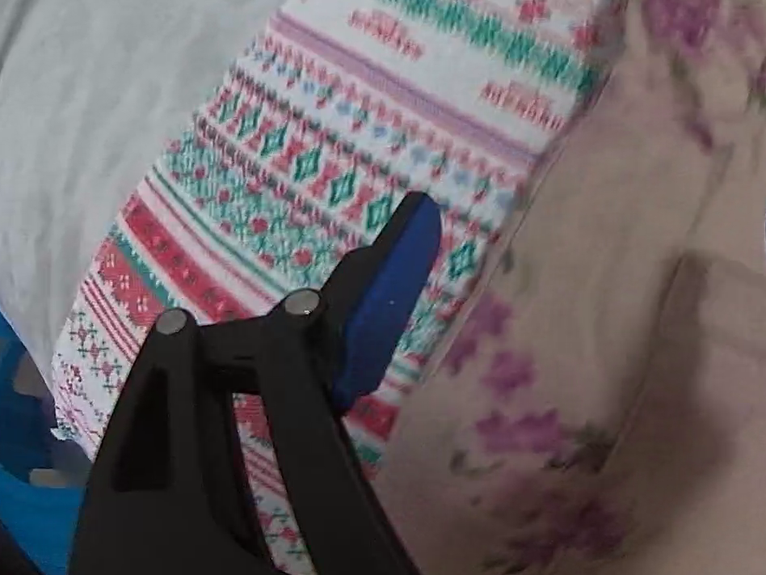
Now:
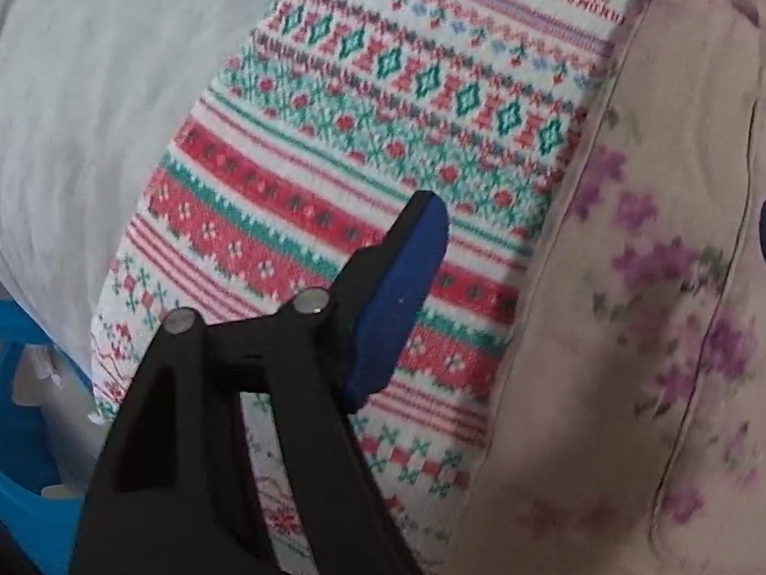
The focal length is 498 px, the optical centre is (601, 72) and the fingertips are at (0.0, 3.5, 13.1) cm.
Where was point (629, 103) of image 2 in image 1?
[530, 246]
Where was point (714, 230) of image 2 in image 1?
[597, 407]
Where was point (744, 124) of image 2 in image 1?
[660, 285]
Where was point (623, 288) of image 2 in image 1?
[484, 452]
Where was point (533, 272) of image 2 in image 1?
[404, 413]
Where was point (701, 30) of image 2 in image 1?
[633, 158]
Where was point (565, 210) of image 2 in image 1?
[443, 356]
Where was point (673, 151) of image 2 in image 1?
[566, 312]
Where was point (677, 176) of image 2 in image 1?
[564, 342]
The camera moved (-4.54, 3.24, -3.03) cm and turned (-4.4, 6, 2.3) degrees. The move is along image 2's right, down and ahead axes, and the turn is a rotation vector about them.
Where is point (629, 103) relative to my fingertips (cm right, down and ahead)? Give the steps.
Same point in image 1: (530, 246)
Lens distortion: small
With the camera's turn undone = (530, 246) rotated by (4.4, -6, -2.3) degrees = (484, 211)
Parallax in x = 484 - 629 = -145 px
Pixels from centre = 484 - 601 = -117 px
Depth = (focal length * move right - pixels from centre * move ahead) / parallax = (498 * (-4.54) - (-117) * (-3.03)) / (-145) = (-2260.92 - 354.51) / (-145) = -2615.43 / (-145) = 18.0 cm
Right of the camera = (x - centre x) * depth / focal length = (629 - 601) * 18.0 / 498 = 1.0 cm
Down from the camera = (y - centre y) * depth / focal length = (103 - 72) * 18.0 / 498 = 1.1 cm
From the fingertips = (right, down, depth) - fingertips = (1.0, 1.1, 18.0) - (0.0, 3.5, 13.1) = (1.0, -2.4, 4.9) cm
Would closing now pinch that exact spot? no
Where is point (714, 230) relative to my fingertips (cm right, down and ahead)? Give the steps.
Same point in image 1: (597, 407)
Lens distortion: noticeable, but triangulation still works here
With the camera's turn undone = (597, 407) rotated by (4.4, -6, -2.3) degrees = (558, 356)
Parallax in x = 558 - 714 = -156 px
Pixels from centre = 558 - 601 = -43 px
Depth = (focal length * move right - pixels from centre * move ahead) / parallax = (498 * (-4.54) - (-43) * (-3.03)) / (-156) = (-2260.92 - 130.29) / (-156) = -2391.21 / (-156) = 15.3 cm
Right of the camera ~ 3.7 cm
Down from the camera ~ 5.1 cm
From the fingertips = (right, down, depth) - fingertips = (3.7, 5.1, 15.3) - (0.0, 3.5, 13.1) = (3.7, 1.6, 2.2) cm
Would closing now pinch that exact spot? no
